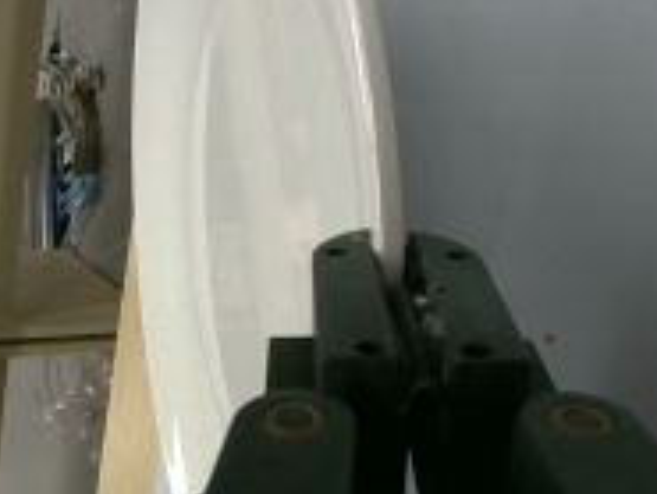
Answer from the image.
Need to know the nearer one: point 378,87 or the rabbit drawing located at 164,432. Not found
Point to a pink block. Not in this picture
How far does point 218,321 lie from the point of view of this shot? 23.6 centimeters
